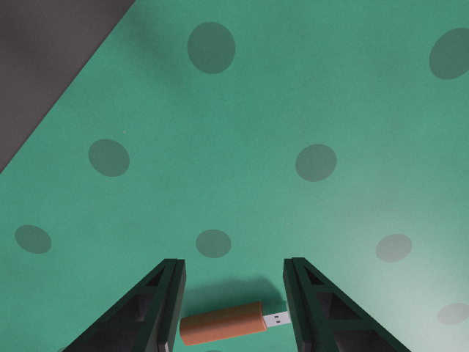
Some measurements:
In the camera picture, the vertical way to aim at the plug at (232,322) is down.
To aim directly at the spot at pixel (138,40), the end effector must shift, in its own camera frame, up.
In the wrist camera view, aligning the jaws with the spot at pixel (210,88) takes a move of 1 cm left and 5 cm up.
